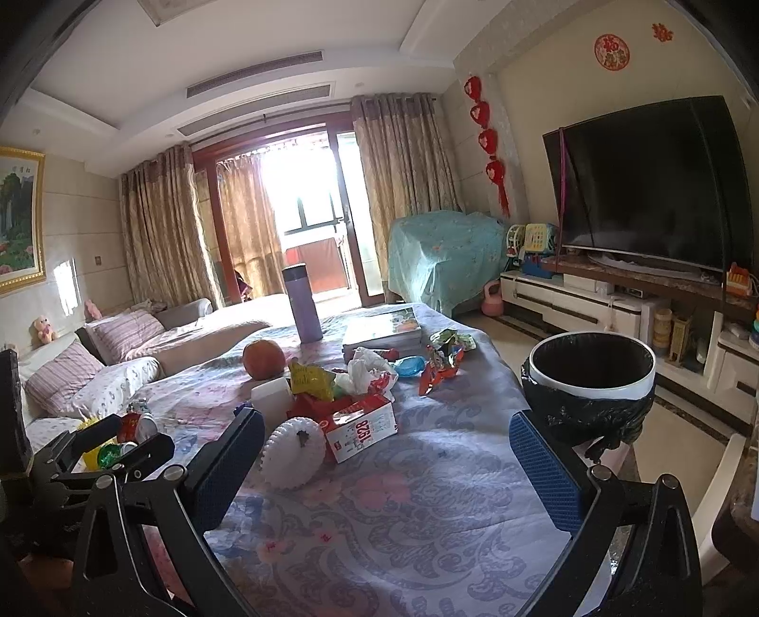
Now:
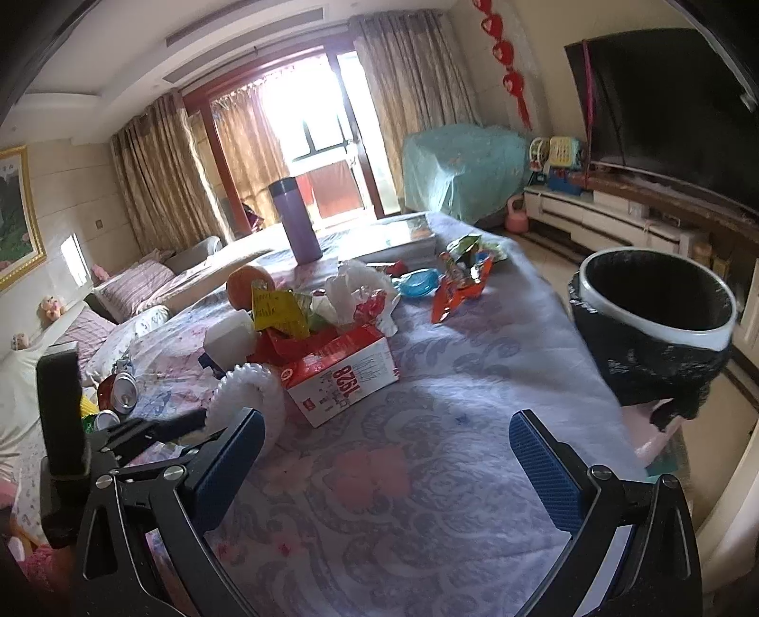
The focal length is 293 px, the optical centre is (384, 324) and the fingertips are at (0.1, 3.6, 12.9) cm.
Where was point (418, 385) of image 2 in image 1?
[411, 436]
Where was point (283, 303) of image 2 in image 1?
[316, 376]
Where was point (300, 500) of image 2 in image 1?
[335, 506]
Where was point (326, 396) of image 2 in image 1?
[349, 441]
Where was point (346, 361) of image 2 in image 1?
[364, 417]
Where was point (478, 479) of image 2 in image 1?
[454, 486]
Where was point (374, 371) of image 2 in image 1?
[382, 425]
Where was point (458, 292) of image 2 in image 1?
[438, 374]
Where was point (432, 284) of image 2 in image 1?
[419, 367]
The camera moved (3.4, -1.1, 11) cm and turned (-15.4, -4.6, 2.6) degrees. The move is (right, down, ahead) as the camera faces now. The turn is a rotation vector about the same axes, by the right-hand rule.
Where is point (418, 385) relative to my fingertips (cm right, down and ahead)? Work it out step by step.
Match in image 1: (411, 436)
Lens distortion: too large to triangulate
Estimated depth ≈ 21.6 cm
Right of the camera = (x - centre x) · depth / focal length = (418 - 384) · 21.6 / 293 = 2.5 cm
Down from the camera = (y - centre y) · depth / focal length = (385 - 324) · 21.6 / 293 = 4.5 cm
Offset = (right, down, depth) - fingertips = (2.5, 4.5, 21.6) - (0.1, 3.6, 12.9) = (2.4, 0.9, 8.7) cm
Is that point where the fingertips would close? no
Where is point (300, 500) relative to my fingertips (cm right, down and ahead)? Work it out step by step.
Match in image 1: (335, 506)
Lens distortion: too large to triangulate
Estimated depth ≈ 16.0 cm
Right of the camera ≈ -5.4 cm
Down from the camera ≈ 11.4 cm
Offset = (right, down, depth) - fingertips = (-5.4, 11.4, 16.0) - (0.1, 3.6, 12.9) = (-5.5, 7.8, 3.1) cm
Is that point where the fingertips would close? no
